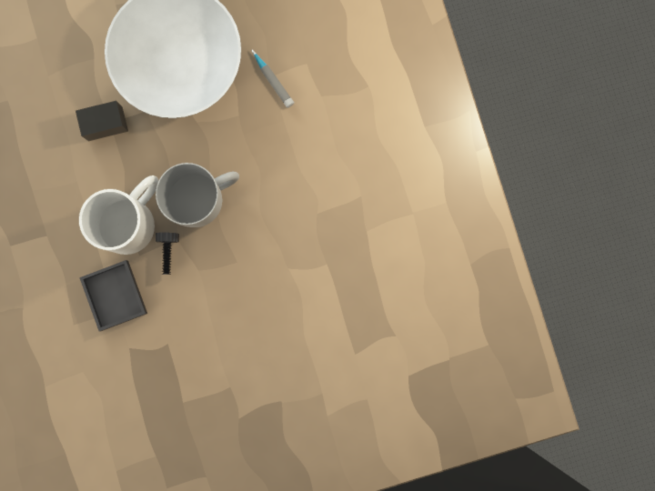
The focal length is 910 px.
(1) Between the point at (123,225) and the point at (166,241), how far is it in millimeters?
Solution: 65 millimeters.
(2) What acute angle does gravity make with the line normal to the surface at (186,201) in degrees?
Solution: 0°.
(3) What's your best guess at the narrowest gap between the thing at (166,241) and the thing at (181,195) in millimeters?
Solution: 11 millimeters.
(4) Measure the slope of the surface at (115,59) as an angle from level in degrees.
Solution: 56°.
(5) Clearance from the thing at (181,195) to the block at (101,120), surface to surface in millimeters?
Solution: 86 millimeters.
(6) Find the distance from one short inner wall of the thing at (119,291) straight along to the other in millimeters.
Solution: 63 millimeters.
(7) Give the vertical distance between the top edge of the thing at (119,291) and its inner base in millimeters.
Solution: 11 millimeters.
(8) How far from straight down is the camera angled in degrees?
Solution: 4°.
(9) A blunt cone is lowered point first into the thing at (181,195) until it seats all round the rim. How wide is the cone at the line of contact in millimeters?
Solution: 71 millimeters.
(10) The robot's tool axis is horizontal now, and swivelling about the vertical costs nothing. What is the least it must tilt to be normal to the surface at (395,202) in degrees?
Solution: 90°.
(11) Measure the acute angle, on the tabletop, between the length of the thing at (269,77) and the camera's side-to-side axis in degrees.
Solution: 55°.
